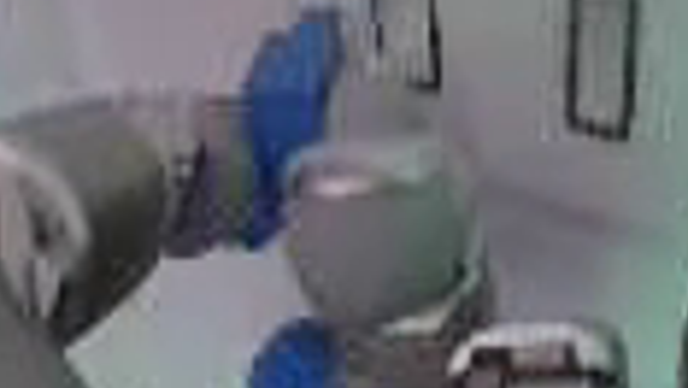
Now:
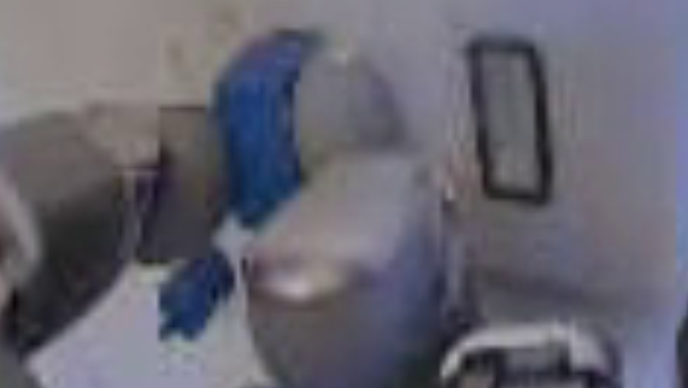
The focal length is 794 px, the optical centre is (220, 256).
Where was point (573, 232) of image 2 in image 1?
[646, 167]
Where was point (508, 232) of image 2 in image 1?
[586, 162]
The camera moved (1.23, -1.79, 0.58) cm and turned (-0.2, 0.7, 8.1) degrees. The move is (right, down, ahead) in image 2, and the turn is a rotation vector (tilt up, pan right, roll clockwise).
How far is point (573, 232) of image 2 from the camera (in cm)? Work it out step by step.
Same point in image 1: (646, 167)
Lens distortion: too large to triangulate
Estimated depth ≈ 11.7 cm
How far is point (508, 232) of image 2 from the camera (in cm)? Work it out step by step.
Same point in image 1: (586, 162)
Lens distortion: too large to triangulate
Estimated depth ≈ 12.4 cm
